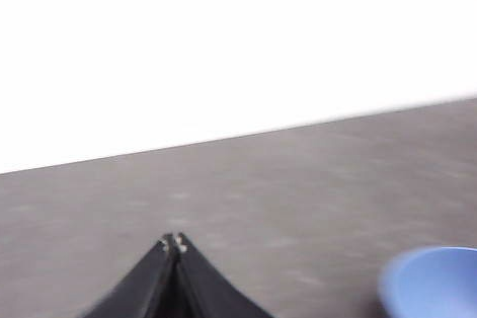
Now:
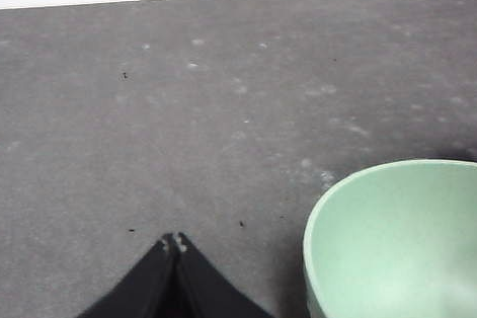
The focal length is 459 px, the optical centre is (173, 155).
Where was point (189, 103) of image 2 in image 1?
hidden
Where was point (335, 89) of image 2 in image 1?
[289, 238]
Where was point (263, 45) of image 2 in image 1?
[232, 195]
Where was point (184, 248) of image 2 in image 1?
on the gripper
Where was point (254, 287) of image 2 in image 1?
out of view
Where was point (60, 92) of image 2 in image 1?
[72, 255]
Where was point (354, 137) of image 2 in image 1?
[304, 284]
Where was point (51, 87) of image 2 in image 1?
[64, 251]
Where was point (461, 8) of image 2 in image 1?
[389, 147]
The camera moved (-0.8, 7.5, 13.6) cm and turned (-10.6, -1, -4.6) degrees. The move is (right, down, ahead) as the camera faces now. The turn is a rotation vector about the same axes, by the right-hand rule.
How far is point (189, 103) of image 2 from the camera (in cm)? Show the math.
Match in image 1: hidden, so can't triangulate
Depth by eye ~ 46.1 cm
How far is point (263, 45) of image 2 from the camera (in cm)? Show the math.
Match in image 1: (232, 195)
Lens distortion: small
Corrected for the turn = (232, 195) rotated by (10.6, 1, 4.6) degrees = (240, 115)
Shift in y = 115 - 45 = 70 px
Pixels from centre = 115 - 155 = -40 px
Depth = (focal length * move down - pixels from centre * move ahead) / shift = (459 * 7.5 - (-40) * 13.6) / 70 = (3442.5 - (-544)) / 70 = 3986.5 / 70 = 57.0 cm
